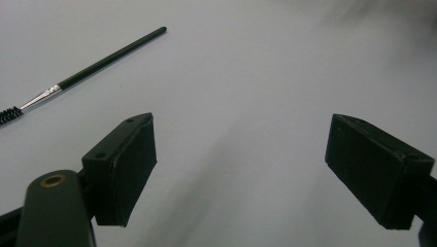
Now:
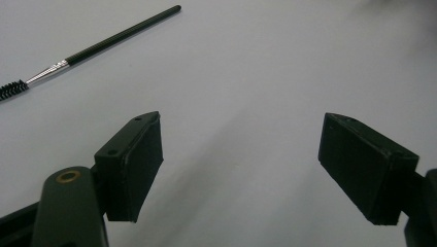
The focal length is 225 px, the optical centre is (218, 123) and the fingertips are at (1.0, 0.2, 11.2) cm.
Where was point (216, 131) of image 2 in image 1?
[210, 141]
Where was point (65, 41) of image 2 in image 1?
[57, 67]
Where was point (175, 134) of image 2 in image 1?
[170, 146]
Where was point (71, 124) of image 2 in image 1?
[65, 145]
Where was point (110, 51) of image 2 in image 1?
[100, 73]
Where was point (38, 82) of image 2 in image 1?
[32, 108]
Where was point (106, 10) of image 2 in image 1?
[96, 36]
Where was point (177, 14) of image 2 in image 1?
[163, 35]
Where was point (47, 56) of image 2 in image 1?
[41, 81]
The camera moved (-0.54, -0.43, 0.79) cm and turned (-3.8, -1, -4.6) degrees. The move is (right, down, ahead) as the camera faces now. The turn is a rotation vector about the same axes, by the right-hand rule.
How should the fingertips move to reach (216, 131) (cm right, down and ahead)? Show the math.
Same point in image 1: (210, 141)
Lens distortion: small
Corrected for the turn = (210, 141) rotated by (3.8, 1, 4.6) degrees = (213, 126)
Parallax in y = 126 − 131 = -5 px, too small to triangulate
Estimated depth ≈ 16.5 cm
Right of the camera = (x − centre x) × depth / focal length = (216 − 218) × 16.5 / 225 = -0.1 cm
Down from the camera = (y − centre y) × depth / focal length = (131 − 123) × 16.5 / 225 = 0.6 cm
Offset = (right, down, depth) − fingertips = (-0.1, 0.6, 16.5) − (1.0, 0.2, 11.2) = (-1.1, 0.4, 5.3) cm
Would the fingertips close on that exact spot? no
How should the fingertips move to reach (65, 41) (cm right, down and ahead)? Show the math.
Same point in image 1: (57, 67)
Lens distortion: small
Corrected for the turn = (57, 67) rotated by (3.8, 1, 4.6) degrees = (65, 39)
Parallax in y = 39 − 41 = -2 px, too small to triangulate
Estimated depth ≈ 18.3 cm
Right of the camera ≈ -12.6 cm
Down from the camera ≈ -6.8 cm
Offset = (right, down, depth) − fingertips = (-12.6, -6.8, 18.3) − (1.0, 0.2, 11.2) = (-13.6, -7.0, 7.1) cm
Would the fingertips close on that exact spot? no
